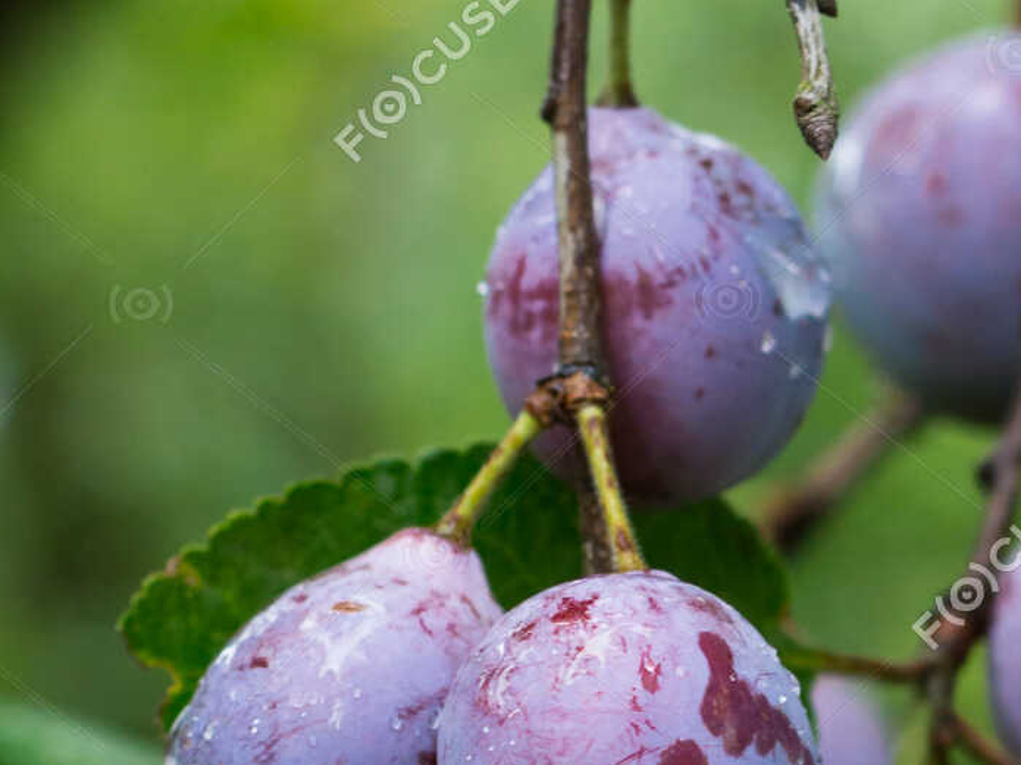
In this image, the depth of the green leaf at (417, 499) is roughly 28 centimetres.
